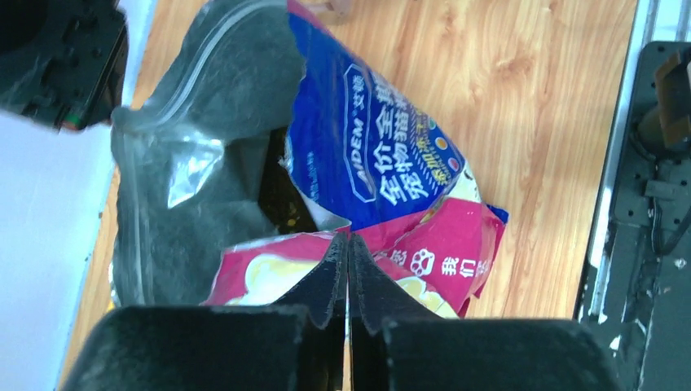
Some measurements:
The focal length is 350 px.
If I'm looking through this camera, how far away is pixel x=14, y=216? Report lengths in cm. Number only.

50.2

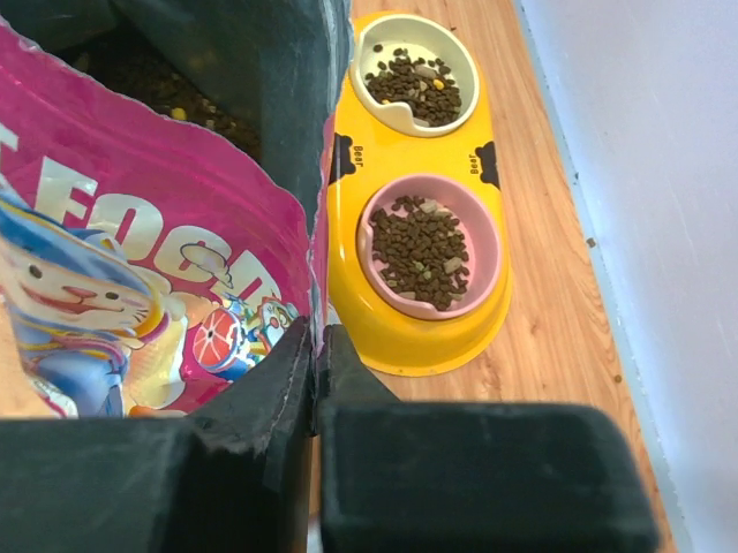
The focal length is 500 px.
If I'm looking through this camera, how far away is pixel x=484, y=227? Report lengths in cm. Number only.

44.8

